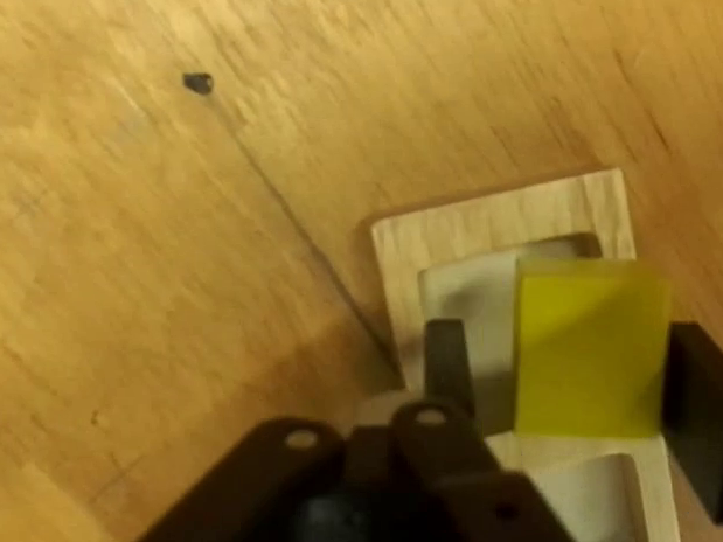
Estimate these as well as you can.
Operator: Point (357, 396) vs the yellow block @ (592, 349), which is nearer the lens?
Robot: the yellow block @ (592, 349)
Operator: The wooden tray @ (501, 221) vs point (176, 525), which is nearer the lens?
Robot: point (176, 525)
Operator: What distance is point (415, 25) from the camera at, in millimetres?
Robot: 177 mm
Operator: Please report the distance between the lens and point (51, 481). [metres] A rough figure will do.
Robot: 0.19 m
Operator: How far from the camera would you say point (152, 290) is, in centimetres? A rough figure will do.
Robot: 18 cm
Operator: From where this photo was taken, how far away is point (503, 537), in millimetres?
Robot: 91 mm
